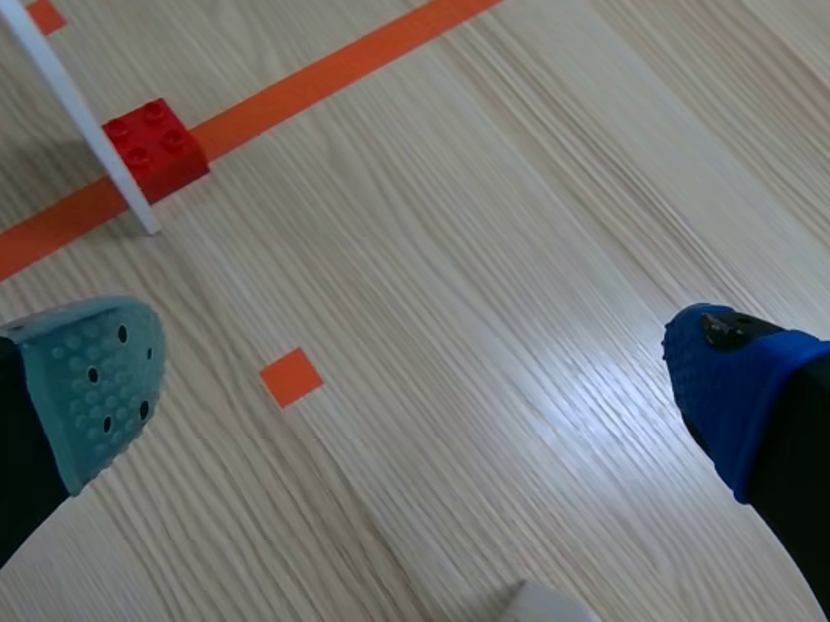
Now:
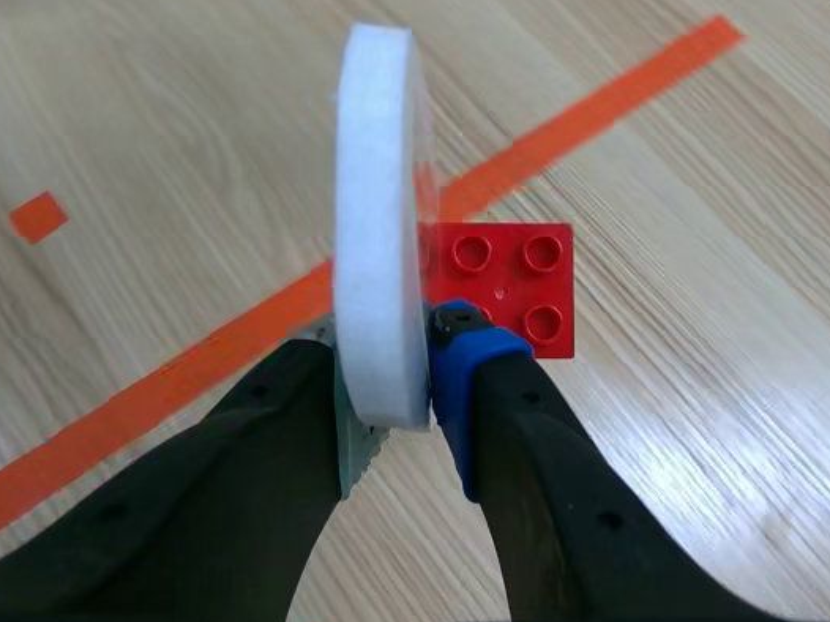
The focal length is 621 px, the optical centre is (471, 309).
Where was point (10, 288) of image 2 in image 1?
[15, 77]
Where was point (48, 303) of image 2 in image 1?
[52, 92]
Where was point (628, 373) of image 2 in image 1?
[557, 167]
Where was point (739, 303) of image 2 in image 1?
[649, 120]
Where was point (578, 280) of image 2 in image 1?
[518, 95]
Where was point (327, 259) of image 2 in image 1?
[304, 68]
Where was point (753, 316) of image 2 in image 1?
[660, 130]
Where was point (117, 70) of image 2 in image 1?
out of view
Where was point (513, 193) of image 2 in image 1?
[464, 23]
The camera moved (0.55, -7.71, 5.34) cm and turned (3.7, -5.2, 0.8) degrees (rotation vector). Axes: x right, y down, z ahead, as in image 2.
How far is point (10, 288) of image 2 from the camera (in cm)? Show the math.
Match in image 1: (15, 77)
Lens distortion: too large to triangulate
Estimated depth: about 25.4 cm
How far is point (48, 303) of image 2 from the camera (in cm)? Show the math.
Match in image 1: (52, 92)
Lens distortion: small
With the camera's turn undone = (52, 92) rotated by (-3.7, 5.2, -0.8) degrees = (134, 151)
Shift in y = 151 - 303 = -152 px
Pixels from centre = 151 - 309 = -158 px
Depth = (focal length * move down - pixels from centre * move ahead) / shift = (621 * (-7.71) - (-158) * 5.34) / (-152) = (-4787.91 - (-843.72)) / (-152) = -3944.19 / (-152) = 25.9 cm
